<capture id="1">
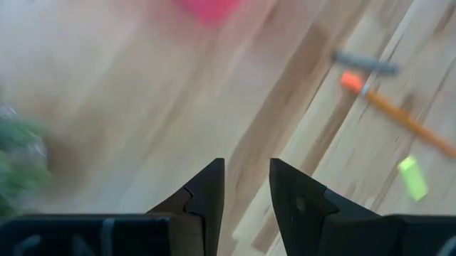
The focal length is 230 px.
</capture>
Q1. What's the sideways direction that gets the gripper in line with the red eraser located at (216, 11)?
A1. left

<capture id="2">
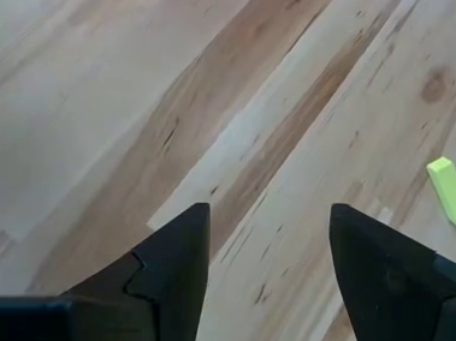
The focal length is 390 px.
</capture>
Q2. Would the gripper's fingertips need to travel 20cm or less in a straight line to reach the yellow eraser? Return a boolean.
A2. false

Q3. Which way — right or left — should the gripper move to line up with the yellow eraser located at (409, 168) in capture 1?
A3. right

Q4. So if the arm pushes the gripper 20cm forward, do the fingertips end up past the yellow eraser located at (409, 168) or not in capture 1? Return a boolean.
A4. true

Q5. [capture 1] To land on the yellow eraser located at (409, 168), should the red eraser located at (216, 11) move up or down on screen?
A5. down

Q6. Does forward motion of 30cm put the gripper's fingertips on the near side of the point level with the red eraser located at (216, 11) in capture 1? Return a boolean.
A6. false

